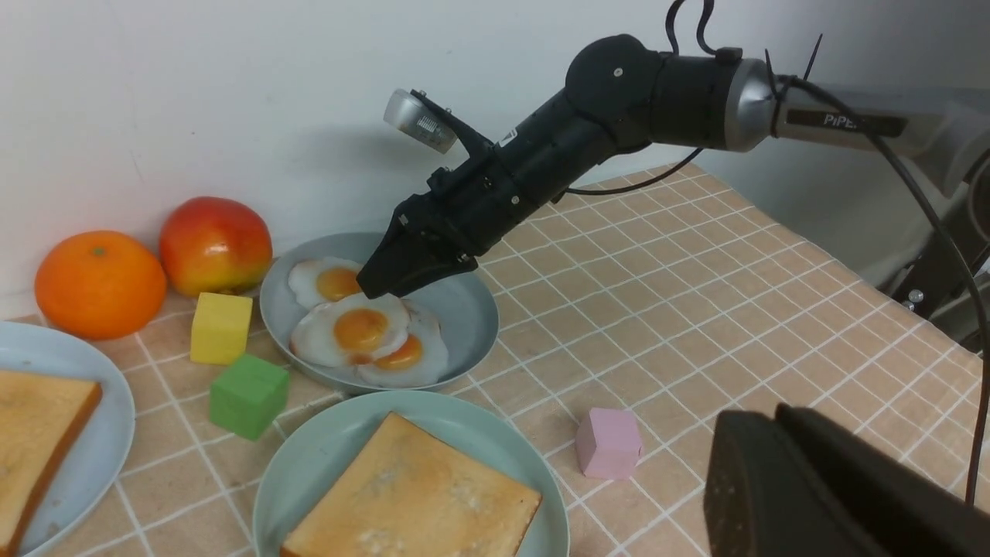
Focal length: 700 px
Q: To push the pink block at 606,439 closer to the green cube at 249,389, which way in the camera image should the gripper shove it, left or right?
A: Left
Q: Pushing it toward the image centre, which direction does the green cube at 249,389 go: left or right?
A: Right
